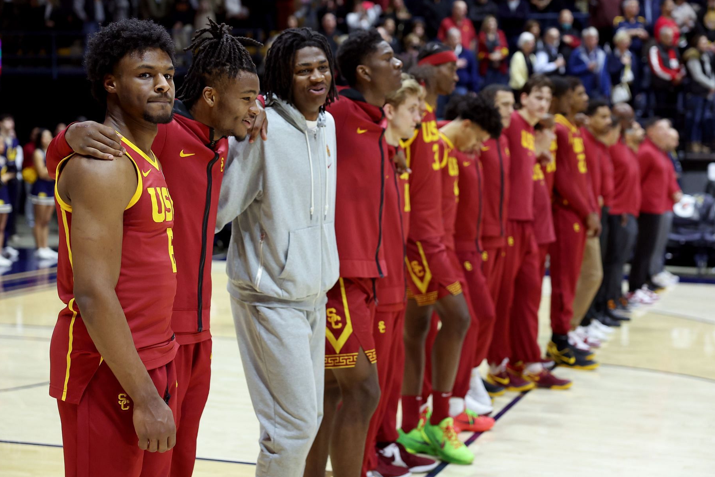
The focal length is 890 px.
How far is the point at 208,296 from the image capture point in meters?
2.87

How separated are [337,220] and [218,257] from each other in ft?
35.7

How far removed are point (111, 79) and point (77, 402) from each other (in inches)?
34.3

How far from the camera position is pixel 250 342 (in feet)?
10.7

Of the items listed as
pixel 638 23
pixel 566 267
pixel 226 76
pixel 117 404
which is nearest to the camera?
pixel 117 404

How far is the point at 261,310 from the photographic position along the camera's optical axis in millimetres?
3173

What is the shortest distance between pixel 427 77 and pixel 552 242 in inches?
89.2

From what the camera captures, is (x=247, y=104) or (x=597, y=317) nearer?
(x=247, y=104)

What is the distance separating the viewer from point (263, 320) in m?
3.17

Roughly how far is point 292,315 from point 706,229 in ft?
34.3

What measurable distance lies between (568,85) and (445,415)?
137 inches

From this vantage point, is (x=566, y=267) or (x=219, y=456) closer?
(x=219, y=456)

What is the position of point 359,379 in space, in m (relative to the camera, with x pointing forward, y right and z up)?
(3.60, 0.01, -0.57)

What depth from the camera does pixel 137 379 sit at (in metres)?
2.28

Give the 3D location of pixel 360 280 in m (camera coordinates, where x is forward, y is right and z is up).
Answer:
(3.67, 0.01, -0.17)

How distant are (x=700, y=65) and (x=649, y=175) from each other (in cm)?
473

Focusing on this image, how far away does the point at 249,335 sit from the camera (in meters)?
3.25

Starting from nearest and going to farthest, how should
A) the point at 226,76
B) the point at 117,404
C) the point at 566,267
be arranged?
1. the point at 117,404
2. the point at 226,76
3. the point at 566,267

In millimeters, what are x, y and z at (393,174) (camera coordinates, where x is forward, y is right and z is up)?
(3979, 160, 286)

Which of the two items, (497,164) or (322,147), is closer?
(322,147)

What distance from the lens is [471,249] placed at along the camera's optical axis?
5421 mm

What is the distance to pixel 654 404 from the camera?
6.01 meters

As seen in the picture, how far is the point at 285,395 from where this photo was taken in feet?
10.3
